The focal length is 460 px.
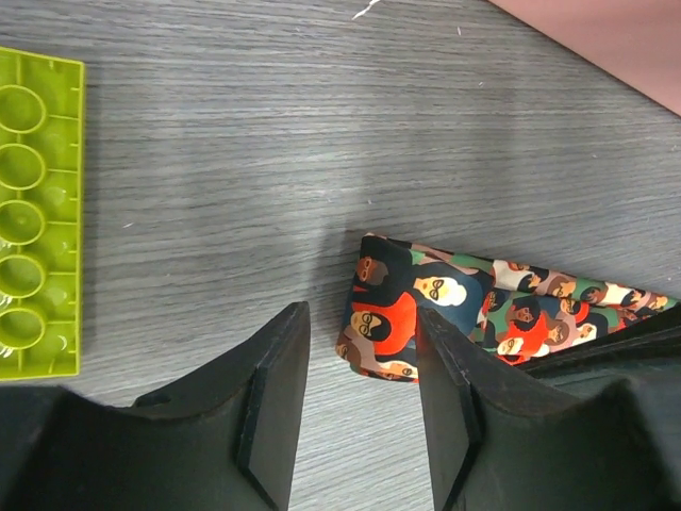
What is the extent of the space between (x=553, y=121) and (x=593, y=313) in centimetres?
10.8

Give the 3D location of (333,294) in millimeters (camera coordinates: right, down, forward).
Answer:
(-3, 17, 197)

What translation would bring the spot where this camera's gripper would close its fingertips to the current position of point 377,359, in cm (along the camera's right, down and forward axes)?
(0.8, 2.0, 2.0)

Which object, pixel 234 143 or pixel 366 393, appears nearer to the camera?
pixel 234 143

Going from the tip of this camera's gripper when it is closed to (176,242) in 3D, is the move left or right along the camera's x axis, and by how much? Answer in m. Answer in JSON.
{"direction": "left", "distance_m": 0.065}

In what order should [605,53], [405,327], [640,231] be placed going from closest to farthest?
1. [405,327]
2. [605,53]
3. [640,231]

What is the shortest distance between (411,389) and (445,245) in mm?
72

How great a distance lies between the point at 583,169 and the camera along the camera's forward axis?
0.799 ft

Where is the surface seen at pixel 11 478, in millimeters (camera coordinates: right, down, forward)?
(-22, 15, 32)

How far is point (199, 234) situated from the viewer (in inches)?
6.74

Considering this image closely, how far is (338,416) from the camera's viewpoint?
208 millimetres

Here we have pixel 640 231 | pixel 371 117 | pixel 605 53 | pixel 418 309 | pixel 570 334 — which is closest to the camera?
pixel 418 309

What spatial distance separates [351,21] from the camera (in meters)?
0.180

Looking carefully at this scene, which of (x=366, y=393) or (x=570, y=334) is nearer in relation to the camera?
(x=366, y=393)

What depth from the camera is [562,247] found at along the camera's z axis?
247 mm

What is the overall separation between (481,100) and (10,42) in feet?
0.582

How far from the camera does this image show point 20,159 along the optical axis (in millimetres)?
137

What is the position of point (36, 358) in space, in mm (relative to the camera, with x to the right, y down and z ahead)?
(-94, 32, 147)

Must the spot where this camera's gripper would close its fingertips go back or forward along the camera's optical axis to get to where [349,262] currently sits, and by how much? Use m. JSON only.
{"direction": "forward", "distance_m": 0.048}

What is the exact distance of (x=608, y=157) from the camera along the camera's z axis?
25.0 cm

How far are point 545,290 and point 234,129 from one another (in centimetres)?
17.4

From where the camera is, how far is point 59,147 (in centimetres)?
14.1

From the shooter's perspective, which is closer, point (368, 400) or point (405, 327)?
point (405, 327)

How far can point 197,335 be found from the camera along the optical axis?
177mm

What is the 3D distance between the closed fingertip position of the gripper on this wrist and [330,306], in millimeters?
49

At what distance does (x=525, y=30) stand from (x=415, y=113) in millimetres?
74

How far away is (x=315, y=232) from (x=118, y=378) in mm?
90
